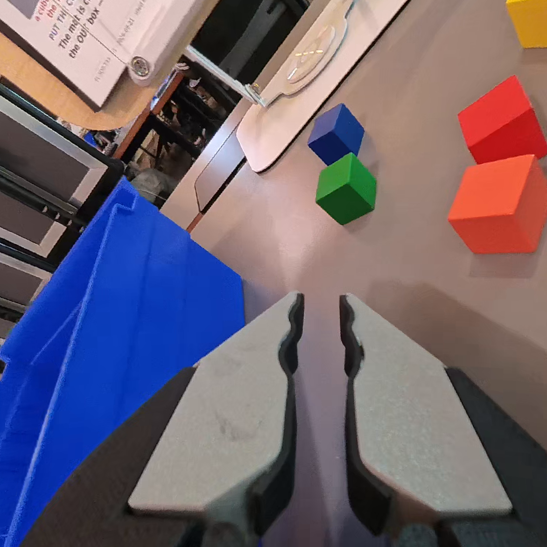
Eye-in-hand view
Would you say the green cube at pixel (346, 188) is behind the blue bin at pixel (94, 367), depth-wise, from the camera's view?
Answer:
Yes.
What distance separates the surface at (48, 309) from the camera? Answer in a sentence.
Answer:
That's 31.9 centimetres.
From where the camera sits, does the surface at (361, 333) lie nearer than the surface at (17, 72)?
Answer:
Yes.
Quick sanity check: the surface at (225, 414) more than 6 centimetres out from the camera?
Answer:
Yes.
